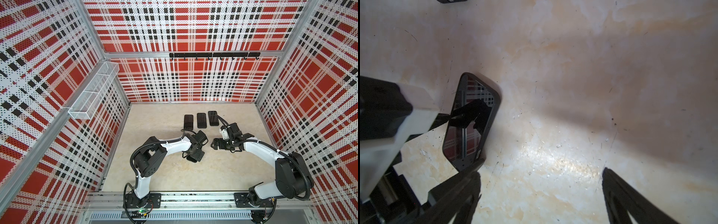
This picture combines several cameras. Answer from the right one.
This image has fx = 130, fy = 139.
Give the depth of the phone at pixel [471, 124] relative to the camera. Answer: 194mm
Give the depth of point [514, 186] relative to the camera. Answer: 182mm
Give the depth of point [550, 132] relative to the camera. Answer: 152mm
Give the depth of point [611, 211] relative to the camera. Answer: 84mm
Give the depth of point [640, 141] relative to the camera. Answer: 119mm
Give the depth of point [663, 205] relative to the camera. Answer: 117mm
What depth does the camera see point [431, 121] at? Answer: 122mm
